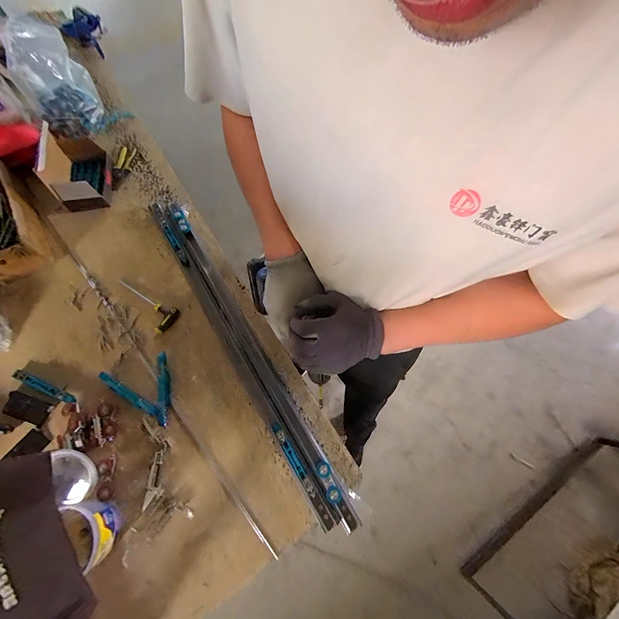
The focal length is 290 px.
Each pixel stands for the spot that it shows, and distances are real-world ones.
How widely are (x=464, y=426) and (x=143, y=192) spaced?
68.47 inches

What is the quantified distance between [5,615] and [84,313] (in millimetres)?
564

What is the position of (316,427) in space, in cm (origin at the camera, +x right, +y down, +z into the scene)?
(1.6, 26.8, 66.0)

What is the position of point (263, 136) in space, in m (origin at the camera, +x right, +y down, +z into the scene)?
(-0.051, -0.191, 0.320)

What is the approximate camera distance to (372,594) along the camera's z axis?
1311 mm

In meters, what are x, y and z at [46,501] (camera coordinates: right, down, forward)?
(-0.432, 0.316, 0.478)

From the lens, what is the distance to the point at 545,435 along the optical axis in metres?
1.525

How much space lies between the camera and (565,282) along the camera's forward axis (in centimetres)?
31.0

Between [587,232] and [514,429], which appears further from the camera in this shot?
[514,429]

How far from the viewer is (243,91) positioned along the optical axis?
1.184ft

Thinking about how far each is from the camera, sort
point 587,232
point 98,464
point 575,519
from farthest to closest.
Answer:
point 575,519, point 98,464, point 587,232

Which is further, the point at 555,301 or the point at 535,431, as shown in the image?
the point at 535,431

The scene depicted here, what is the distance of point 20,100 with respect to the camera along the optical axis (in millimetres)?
873

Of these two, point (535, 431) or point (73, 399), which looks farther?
point (535, 431)

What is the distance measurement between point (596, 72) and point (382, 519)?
155.7cm

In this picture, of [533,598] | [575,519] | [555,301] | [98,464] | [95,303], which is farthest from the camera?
[575,519]

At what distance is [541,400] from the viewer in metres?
1.617

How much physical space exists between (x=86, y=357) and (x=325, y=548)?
1.121 meters

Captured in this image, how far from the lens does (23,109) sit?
2.938 feet

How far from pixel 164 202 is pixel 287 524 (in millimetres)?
897

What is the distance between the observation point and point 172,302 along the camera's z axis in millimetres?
751

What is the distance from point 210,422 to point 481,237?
2.094ft

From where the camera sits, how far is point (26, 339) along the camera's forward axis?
27.89 inches
